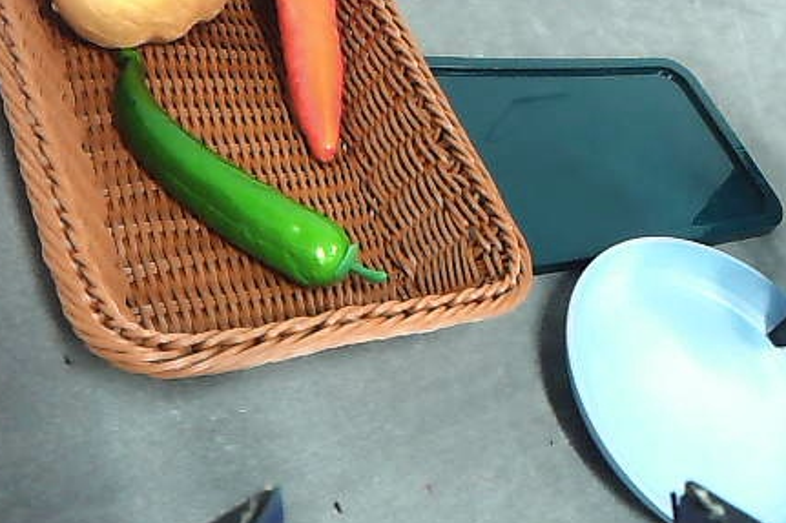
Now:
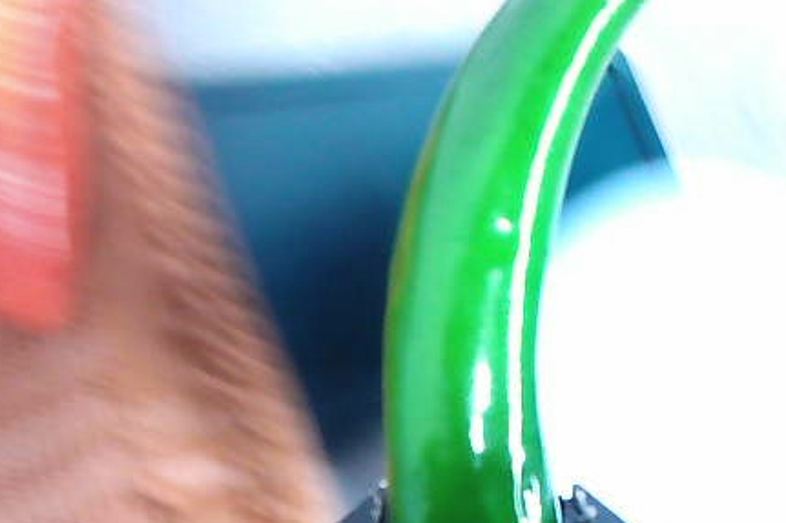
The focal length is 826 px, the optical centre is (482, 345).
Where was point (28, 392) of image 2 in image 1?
[341, 201]
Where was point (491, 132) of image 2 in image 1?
out of view
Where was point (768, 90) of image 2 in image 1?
out of view
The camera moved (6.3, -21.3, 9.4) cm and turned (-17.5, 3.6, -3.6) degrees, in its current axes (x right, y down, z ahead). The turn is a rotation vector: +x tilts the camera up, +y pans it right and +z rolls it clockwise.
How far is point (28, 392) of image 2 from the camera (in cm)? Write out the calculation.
In image 1: (341, 201)
Lens distortion: small
Corrected for the turn = (341, 201) rotated by (17.5, -3.6, 3.6) degrees = (287, -99)
Parallax in y = -99 - 392 = -491 px
Pixels from centre = -99 - 345 = -444 px
Depth = (focal length * move down - pixels from centre * move ahead) / parallax = (826 * (-21.3) - (-444) * 9.4) / (-491) = (-17593.8 - (-4173.6)) / (-491) = -13420.2 / (-491) = 27.3 cm
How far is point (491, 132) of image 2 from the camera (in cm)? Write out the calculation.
In image 1: out of view, so can't triangulate
Estimated depth ≈ 11.7 cm
